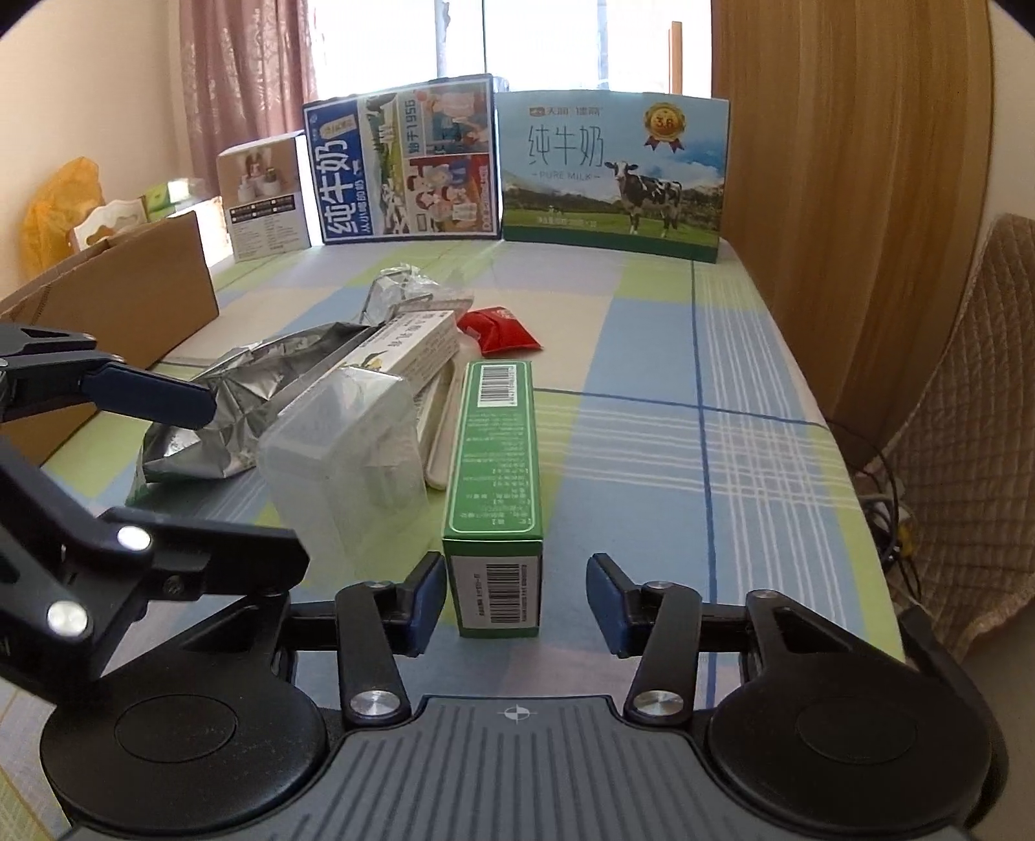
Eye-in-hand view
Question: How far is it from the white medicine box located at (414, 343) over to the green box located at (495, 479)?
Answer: About 5.1 inches.

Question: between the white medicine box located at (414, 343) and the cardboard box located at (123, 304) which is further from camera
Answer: The cardboard box.

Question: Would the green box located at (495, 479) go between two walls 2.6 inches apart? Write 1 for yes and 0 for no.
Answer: 1

